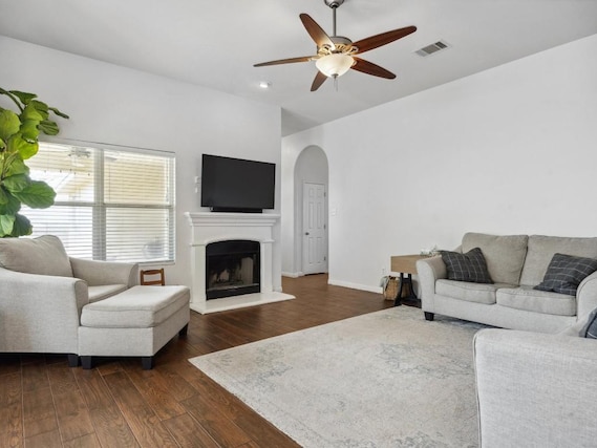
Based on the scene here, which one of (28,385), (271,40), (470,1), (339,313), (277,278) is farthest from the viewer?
(277,278)

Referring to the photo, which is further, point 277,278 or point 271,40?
point 277,278

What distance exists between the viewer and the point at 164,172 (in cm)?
455

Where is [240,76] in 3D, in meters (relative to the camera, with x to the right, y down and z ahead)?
(-0.73, -1.86, 4.47)

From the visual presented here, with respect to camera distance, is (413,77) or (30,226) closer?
(30,226)

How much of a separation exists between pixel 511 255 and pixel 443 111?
2.12 m

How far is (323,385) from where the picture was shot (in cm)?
237

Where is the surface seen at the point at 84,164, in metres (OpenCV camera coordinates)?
(-2.42, -0.68, 3.94)

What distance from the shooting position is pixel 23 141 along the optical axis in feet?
10.4

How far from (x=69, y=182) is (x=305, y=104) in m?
3.40

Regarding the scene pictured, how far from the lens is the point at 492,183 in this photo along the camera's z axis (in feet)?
14.6

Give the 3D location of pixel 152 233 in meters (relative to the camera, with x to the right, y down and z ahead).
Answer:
(-1.84, 0.12, 4.44)

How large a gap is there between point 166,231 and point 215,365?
93.6 inches

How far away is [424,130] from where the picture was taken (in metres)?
5.12

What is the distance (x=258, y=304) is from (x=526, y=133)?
3.80m

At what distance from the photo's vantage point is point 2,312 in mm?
2573

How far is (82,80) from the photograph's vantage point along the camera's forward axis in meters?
3.92

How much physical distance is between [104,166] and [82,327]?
2184 mm

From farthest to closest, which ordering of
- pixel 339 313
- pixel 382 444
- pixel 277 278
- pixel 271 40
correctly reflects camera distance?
pixel 277 278, pixel 339 313, pixel 271 40, pixel 382 444

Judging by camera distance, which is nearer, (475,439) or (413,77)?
(475,439)

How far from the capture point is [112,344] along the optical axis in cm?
260

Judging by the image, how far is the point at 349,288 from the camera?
19.8ft

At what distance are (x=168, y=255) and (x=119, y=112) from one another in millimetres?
1828
